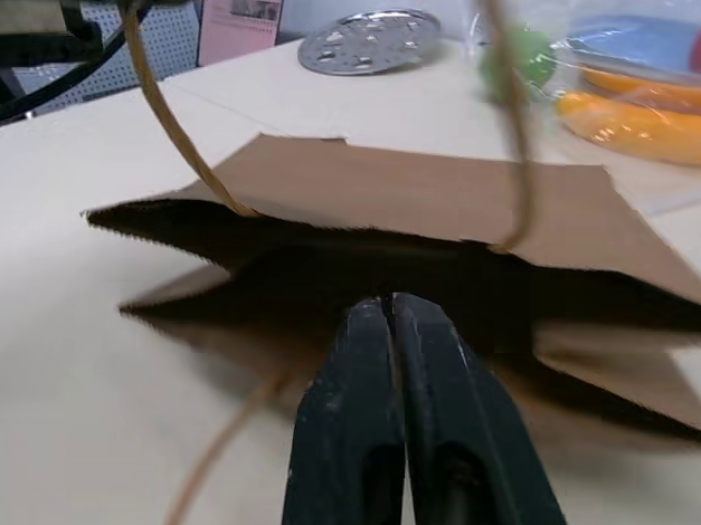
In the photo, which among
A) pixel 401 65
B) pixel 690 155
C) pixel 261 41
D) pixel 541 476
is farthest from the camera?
pixel 261 41

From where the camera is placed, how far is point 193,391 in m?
0.210

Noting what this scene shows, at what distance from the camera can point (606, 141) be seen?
0.380 meters

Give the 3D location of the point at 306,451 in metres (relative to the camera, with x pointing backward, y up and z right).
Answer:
(-0.058, -0.025, -0.006)

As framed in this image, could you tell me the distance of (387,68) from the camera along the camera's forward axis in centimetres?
59.8

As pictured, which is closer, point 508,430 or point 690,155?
point 508,430

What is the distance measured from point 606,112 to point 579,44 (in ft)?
0.283

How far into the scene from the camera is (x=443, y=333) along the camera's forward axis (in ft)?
0.247

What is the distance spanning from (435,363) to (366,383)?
0.46 inches

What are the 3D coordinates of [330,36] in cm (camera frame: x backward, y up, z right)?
(-71.9, 37.1, -3.3)

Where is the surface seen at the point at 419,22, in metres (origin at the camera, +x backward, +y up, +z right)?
(-0.670, 0.365, 0.105)

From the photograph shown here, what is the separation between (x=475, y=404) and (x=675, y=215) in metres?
0.331

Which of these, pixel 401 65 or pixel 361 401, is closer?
pixel 361 401

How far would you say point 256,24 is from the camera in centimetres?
97.8

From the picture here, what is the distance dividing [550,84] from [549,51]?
36 millimetres

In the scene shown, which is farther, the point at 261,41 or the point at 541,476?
the point at 261,41

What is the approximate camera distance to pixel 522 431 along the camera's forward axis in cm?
6.1

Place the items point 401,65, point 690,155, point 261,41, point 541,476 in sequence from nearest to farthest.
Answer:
point 541,476 < point 690,155 < point 401,65 < point 261,41

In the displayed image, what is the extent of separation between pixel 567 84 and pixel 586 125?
5.2 centimetres

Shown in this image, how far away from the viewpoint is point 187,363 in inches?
8.71

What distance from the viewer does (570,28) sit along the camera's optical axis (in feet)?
1.451

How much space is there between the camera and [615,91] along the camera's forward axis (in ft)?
1.248

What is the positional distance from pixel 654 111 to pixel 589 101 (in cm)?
5.4
